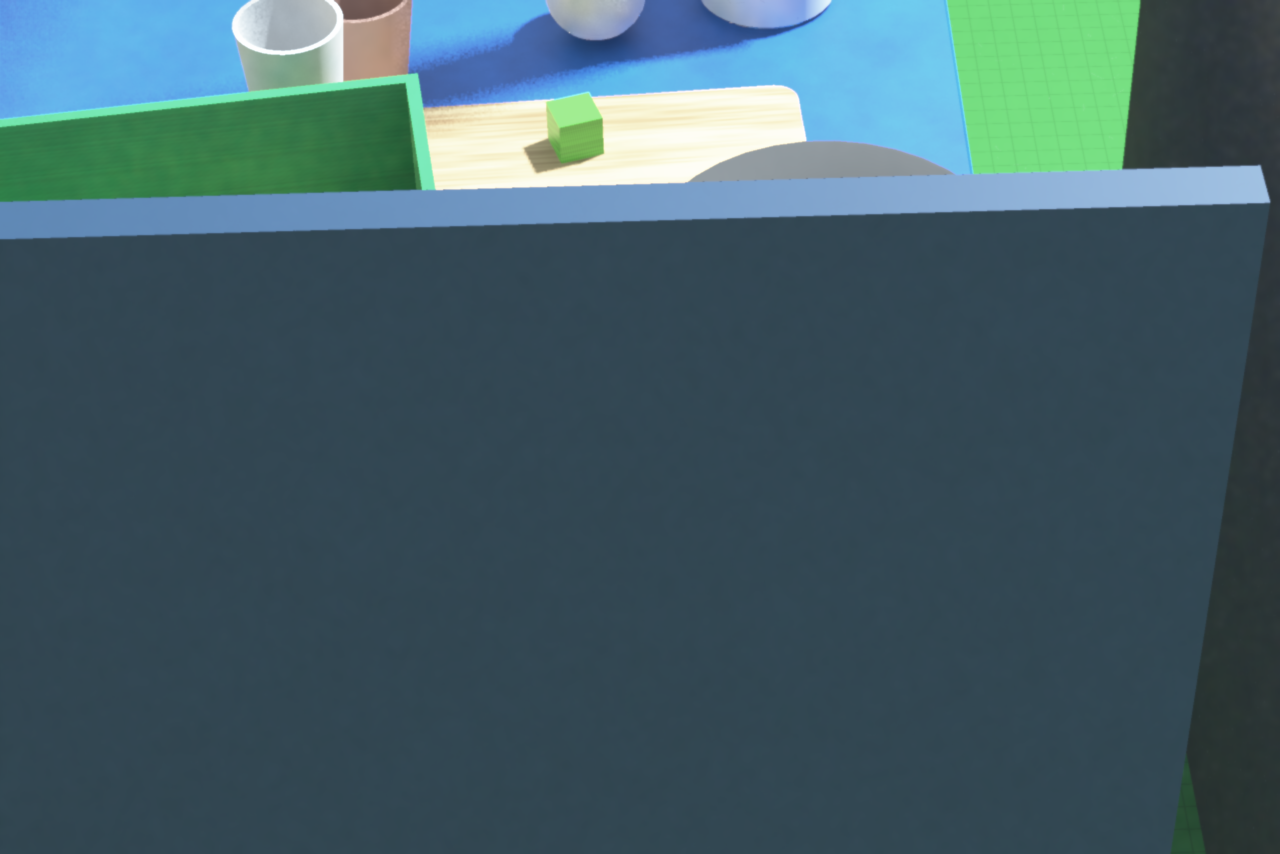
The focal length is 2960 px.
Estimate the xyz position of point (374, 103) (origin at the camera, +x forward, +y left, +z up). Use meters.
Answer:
(1.713, 0.153, 0.187)

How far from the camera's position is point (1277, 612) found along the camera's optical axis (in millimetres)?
2101

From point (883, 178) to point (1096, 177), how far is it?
0.237 feet

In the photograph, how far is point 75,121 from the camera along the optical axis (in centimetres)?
169.0

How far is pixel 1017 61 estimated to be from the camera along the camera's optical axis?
10.515 ft

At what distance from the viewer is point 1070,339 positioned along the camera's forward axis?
103.4cm

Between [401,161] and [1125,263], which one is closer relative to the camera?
[1125,263]

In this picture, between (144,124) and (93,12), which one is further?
(93,12)

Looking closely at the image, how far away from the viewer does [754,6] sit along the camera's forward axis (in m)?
1.93

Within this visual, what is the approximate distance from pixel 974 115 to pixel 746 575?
208.4 cm

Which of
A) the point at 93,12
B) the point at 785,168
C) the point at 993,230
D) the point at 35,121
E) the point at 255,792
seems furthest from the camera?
the point at 93,12

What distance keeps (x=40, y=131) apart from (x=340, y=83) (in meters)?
0.17

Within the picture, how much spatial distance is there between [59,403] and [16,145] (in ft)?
2.24

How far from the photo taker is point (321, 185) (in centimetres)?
174.7

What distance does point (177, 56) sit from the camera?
6.349ft

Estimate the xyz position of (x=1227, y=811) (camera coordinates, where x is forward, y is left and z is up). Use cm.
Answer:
(231.2, -45.8, -30.0)

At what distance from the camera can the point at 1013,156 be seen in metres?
3.08
